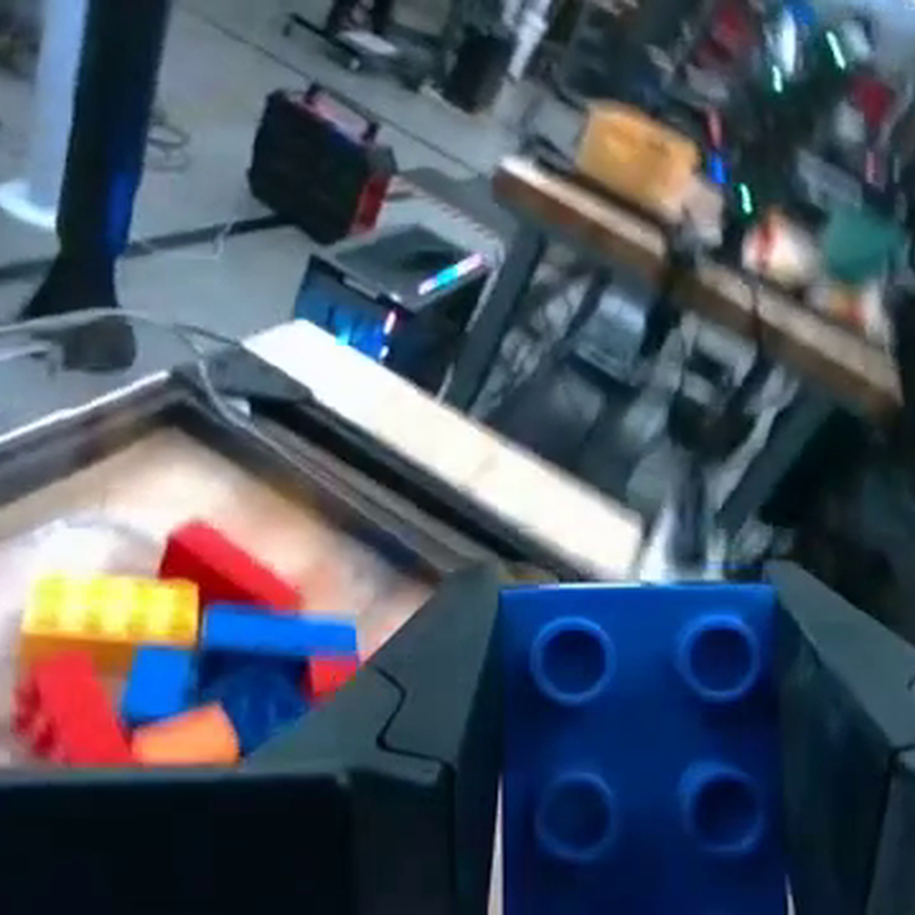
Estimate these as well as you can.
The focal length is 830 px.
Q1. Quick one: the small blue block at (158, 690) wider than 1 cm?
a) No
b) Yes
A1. b)

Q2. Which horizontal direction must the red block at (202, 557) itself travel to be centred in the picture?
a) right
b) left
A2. a)

